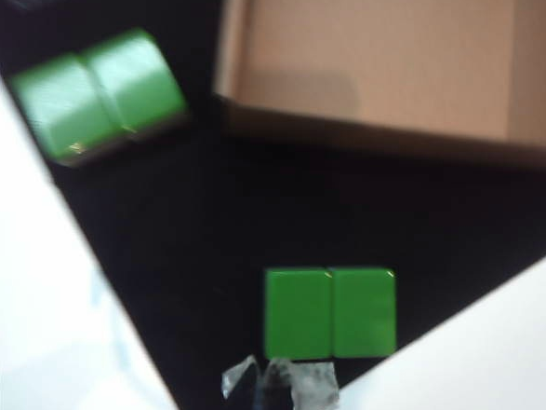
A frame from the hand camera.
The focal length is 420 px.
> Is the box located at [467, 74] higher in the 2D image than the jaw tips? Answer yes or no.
Yes
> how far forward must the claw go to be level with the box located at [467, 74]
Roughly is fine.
About 8 inches
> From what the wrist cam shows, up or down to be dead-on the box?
Up
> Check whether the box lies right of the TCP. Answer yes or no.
Yes
